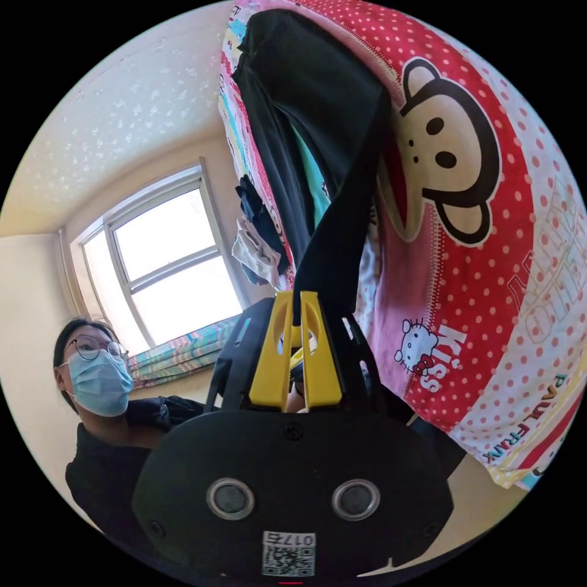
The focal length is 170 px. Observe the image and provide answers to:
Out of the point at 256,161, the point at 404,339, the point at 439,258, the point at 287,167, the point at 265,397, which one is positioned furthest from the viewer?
the point at 256,161

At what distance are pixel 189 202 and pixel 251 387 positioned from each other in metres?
1.91

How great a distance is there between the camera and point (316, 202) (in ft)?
1.00

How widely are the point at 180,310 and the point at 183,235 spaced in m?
0.79

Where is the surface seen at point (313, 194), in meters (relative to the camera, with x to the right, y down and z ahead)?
(0.038, -0.211, 0.300)

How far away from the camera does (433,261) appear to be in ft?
0.46

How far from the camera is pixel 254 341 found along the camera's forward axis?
82mm

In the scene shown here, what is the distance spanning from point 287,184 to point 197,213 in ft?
4.95

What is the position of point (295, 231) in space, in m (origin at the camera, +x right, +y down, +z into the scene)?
(0.004, -0.187, 0.441)

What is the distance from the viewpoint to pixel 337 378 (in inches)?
2.63

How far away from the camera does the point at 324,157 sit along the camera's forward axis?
21.8cm

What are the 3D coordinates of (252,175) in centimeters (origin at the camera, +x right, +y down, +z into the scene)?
(-19.4, -57.6, 65.5)

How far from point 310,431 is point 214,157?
1.86 metres

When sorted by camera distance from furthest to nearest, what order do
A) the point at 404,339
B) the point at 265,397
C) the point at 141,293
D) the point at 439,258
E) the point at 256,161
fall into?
the point at 141,293
the point at 256,161
the point at 404,339
the point at 439,258
the point at 265,397

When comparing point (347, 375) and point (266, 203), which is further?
point (266, 203)

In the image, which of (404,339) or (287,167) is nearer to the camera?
(404,339)

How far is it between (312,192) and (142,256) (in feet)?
6.32

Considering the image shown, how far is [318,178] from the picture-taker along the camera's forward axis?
0.27 meters

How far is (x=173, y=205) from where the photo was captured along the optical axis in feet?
4.22

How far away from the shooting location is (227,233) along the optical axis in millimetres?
1437

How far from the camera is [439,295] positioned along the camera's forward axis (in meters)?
0.14

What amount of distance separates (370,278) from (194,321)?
1.90m
